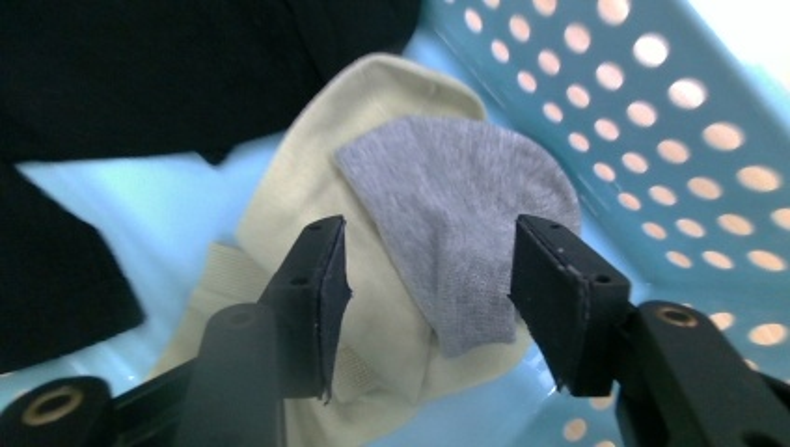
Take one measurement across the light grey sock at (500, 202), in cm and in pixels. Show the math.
Actual size ≈ 7.2 cm
Edges: (394, 262), (560, 169)
Size in pixels = √((560 − 394)² + (262 − 169)²) = 190 px
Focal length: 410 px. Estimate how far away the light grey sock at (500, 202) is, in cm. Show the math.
Distance from the camera = focal length × actual size ÷ size in pixels = 410 × 7.2 ÷ 190 = 15.5 cm
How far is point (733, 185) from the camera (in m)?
0.116
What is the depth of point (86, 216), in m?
0.146
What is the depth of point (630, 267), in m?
0.171
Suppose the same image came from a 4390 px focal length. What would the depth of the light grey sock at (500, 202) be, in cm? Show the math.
Distance from the camera = focal length × actual size ÷ size in pixels = 4390 × 7.2 ÷ 190 = 166.4 cm
